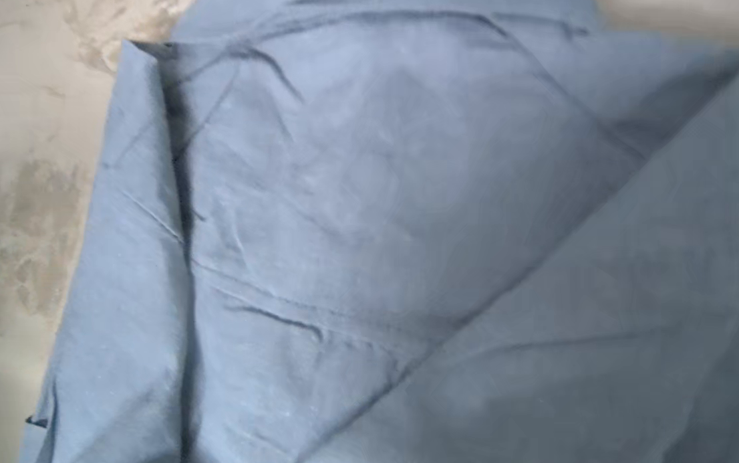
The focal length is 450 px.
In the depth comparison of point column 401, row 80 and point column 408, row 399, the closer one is point column 408, row 399.
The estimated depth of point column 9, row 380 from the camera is 0.227 m.
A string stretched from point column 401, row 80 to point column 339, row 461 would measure 0.119 m.
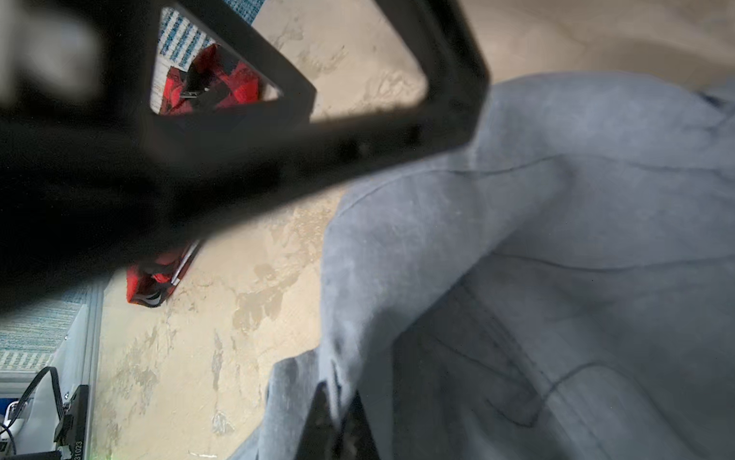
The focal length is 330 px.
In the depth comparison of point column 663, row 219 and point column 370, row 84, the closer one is point column 663, row 219.
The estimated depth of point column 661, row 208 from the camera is 0.094 m.
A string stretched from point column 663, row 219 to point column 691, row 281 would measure 0.015 m.
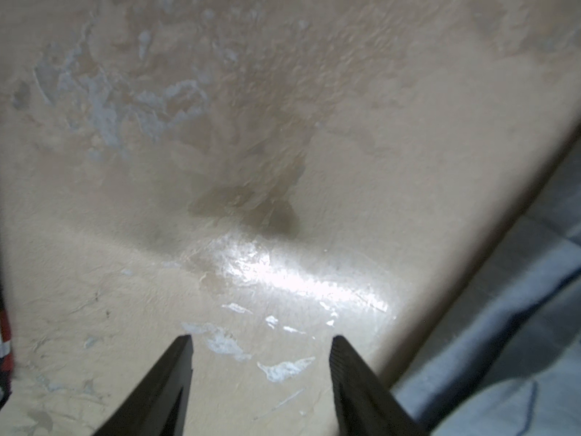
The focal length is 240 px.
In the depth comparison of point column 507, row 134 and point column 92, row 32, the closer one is point column 92, row 32.
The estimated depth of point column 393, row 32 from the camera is 0.088 m.
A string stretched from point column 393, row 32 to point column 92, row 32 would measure 0.107 m.
